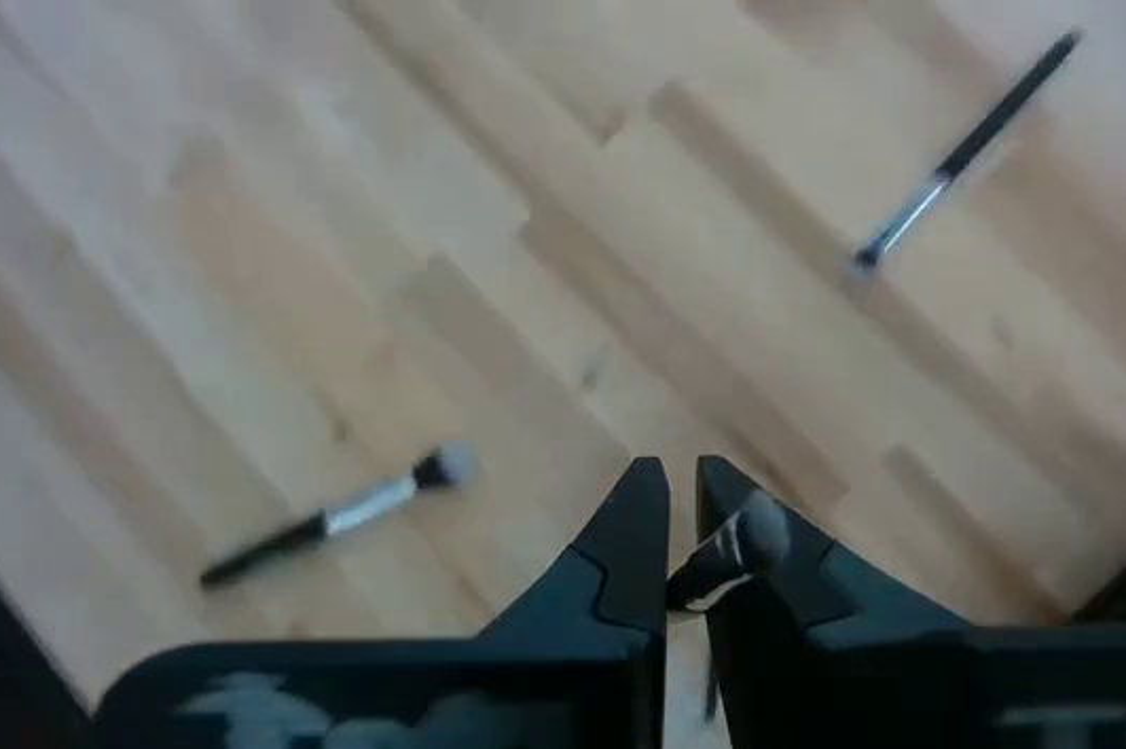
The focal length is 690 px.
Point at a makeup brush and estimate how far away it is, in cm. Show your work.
Pixel: (445, 472)
Opposite edges: (212, 565), (472, 457)
Size in the image = sqrt((472 - 212)^2 + (565 - 457)^2) = 282 px
True size: about 13.4 cm
Distance from the camera = focal length * true size / size in the image = 690 * 13.4 / 282 = 32.8 cm
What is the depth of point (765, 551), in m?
0.074
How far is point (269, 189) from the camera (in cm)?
33.2
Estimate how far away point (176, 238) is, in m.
0.337
